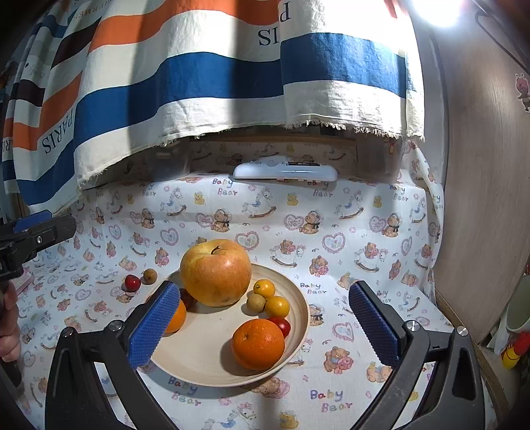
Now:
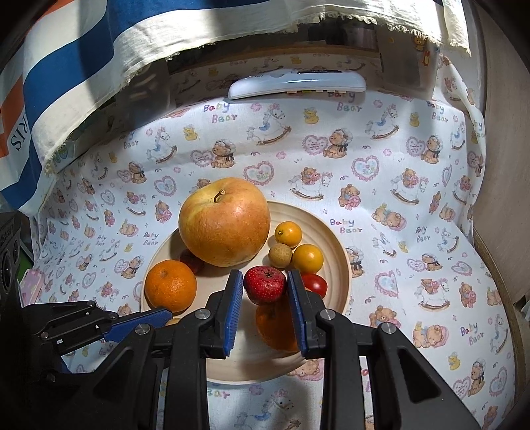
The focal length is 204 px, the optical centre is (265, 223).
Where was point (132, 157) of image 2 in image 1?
[147, 204]
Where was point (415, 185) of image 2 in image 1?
[375, 256]
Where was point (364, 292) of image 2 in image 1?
[322, 337]
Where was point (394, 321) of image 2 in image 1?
[347, 358]
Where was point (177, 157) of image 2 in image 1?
[184, 215]
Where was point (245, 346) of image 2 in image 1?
[219, 365]
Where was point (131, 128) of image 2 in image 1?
[150, 179]
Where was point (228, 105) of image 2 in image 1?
[231, 182]
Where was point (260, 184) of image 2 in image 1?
[246, 249]
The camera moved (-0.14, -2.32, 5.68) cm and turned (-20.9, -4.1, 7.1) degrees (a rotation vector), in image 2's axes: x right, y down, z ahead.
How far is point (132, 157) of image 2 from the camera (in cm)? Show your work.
Same point in image 1: (147, 204)
Lens distortion: too large to triangulate
Depth by eye ≈ 21.7 cm
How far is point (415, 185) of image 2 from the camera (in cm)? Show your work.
Same point in image 1: (375, 256)
Lens distortion: too large to triangulate
Depth by eye ≈ 20.0 cm
